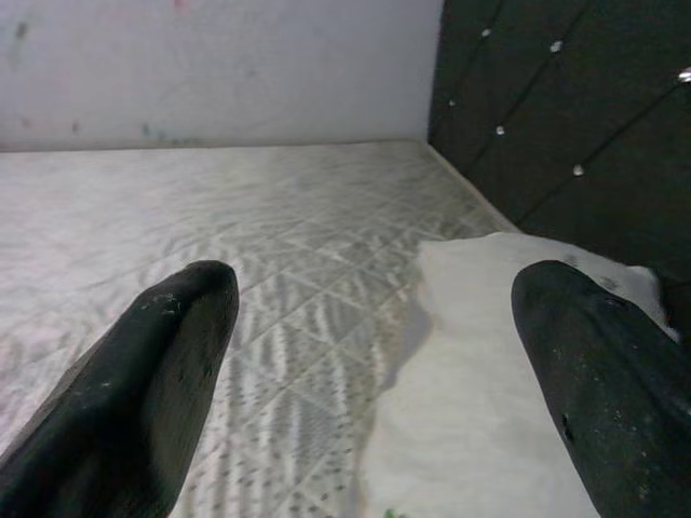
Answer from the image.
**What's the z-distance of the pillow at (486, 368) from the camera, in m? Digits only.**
0.383

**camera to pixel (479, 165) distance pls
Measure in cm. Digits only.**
102.3

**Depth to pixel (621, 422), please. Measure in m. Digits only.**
0.066

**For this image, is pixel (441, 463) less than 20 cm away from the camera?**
no

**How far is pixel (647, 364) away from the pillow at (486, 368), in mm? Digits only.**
340

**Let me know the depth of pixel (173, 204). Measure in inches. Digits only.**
37.1

